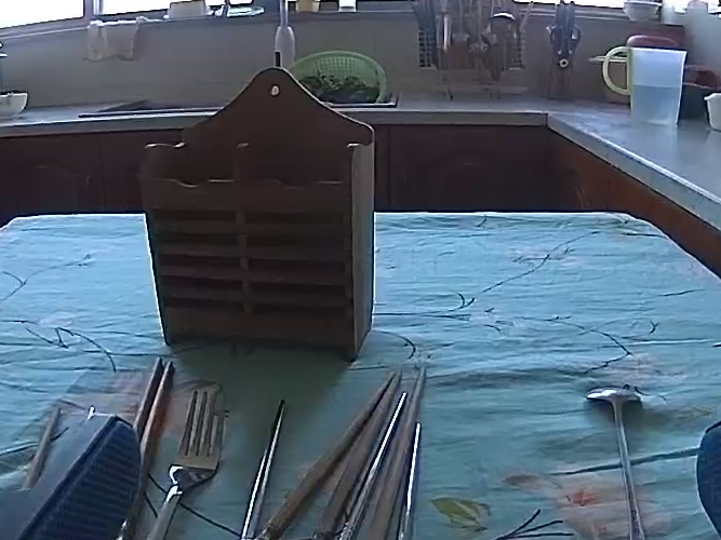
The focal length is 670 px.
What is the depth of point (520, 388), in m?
0.37
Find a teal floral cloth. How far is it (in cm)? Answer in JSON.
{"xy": [511, 308], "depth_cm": 48.6}
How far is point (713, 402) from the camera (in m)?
0.34
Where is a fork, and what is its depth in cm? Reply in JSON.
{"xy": [176, 491], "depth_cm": 26.6}
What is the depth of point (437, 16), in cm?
173.8
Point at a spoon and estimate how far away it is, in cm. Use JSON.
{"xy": [630, 497], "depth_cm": 26.6}
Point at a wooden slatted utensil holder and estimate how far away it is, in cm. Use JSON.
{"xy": [259, 232], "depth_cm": 39.5}
